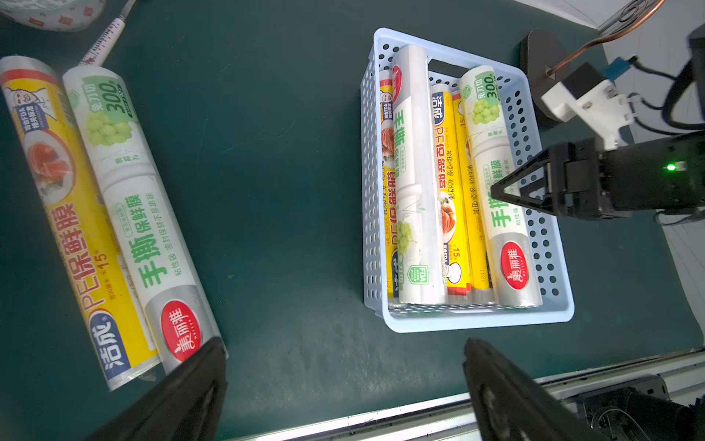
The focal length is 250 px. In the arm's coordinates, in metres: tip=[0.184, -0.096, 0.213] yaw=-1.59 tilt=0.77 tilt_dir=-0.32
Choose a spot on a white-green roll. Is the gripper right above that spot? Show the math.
White-green roll: pixel (495, 214)
Spot straight below the gripper: (299, 309)
Gap right in the picture: about 0.228 m
Gap up in the picture: about 0.104 m
Picture right, in the arm's axes = (cos(yaw), sin(yaw)) = (cos(-1.59), sin(-1.59)) = (-0.019, -1.000)
Picture up, in the arm's axes = (-sin(yaw), cos(yaw)) = (1.000, -0.019)
Move = gap right * picture right + gap up * picture up = 0.228 * (-0.019, -1.000) + 0.104 * (1.000, -0.019) = (0.100, -0.230) m
Goal = tip + move = (0.184, -0.096) + (0.100, -0.230) = (0.284, -0.326) m
Length of the move = sqrt(0.100^2 + (-0.230)^2) = 0.251 m
Lined up (within 0.02 m)? 0.251 >= 0.02, so no
